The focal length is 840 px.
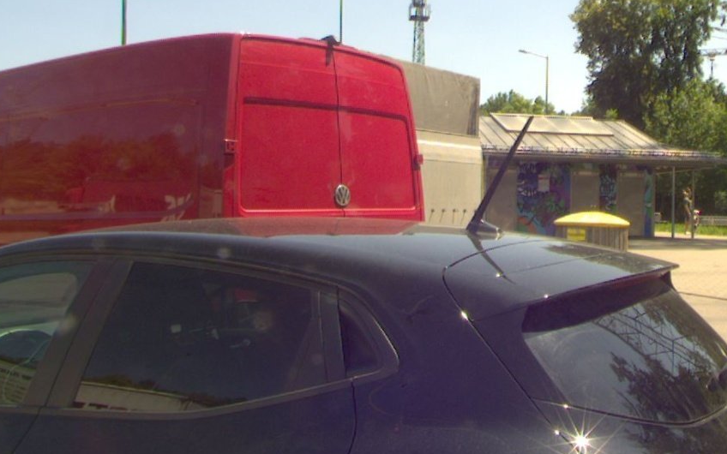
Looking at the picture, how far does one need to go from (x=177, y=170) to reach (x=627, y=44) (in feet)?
203

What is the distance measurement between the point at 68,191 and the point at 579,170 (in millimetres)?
24977

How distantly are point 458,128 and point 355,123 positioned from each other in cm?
365

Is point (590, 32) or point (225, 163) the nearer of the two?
point (225, 163)

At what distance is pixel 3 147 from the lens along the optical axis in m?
6.88

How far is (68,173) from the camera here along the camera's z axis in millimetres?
6140

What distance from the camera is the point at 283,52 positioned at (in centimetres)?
532

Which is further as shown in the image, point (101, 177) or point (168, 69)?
point (101, 177)

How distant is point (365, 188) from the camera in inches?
227

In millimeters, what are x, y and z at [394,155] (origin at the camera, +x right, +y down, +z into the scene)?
(231, -492, 5999)

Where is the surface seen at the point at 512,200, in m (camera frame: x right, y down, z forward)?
(5.19, -0.90, 28.93)

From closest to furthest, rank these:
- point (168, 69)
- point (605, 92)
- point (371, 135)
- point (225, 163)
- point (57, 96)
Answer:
point (225, 163) < point (168, 69) < point (371, 135) < point (57, 96) < point (605, 92)

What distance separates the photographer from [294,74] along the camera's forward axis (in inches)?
211

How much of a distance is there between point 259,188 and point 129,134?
109 centimetres

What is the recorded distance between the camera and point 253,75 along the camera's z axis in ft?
17.0

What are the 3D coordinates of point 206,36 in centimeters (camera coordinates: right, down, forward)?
(-94, -112, 529)

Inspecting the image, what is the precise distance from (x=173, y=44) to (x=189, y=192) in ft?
3.10

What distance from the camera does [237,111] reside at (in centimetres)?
509

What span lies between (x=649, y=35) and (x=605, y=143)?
38.9 m

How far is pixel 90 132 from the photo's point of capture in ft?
19.7

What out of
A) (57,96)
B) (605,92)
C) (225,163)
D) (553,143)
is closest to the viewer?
(225,163)

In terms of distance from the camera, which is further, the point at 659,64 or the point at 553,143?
the point at 659,64

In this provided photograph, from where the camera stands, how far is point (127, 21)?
28.4m
